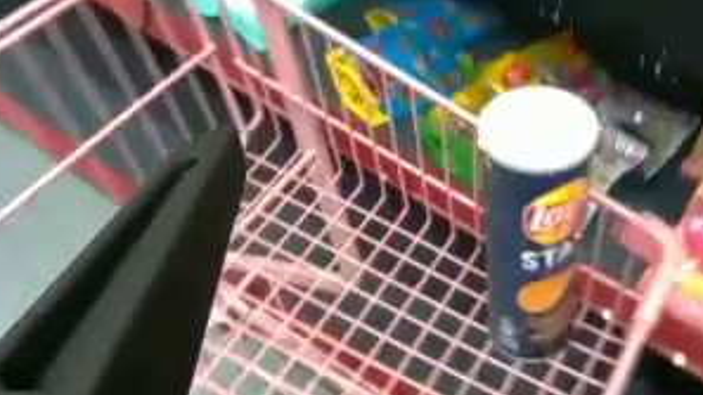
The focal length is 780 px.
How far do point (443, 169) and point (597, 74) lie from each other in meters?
0.246

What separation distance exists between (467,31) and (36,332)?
866 millimetres

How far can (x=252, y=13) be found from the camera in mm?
899

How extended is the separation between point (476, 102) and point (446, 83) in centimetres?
4.8

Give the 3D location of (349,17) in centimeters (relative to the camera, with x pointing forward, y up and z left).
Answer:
(93.9, 21.8, -0.2)

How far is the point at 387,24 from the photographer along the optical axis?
892 mm

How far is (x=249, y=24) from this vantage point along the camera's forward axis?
890mm

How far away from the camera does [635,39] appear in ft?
2.837

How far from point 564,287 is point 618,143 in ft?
1.097

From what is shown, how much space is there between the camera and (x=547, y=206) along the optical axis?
424 mm

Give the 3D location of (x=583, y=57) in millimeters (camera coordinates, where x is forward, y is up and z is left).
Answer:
(888, 168, -281)

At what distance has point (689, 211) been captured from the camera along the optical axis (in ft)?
2.355

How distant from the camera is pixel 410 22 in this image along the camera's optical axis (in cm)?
88.2

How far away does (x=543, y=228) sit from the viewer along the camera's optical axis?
438mm

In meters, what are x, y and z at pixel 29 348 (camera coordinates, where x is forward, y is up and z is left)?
(0.089, -0.016, 0.034)

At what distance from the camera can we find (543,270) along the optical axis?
467mm
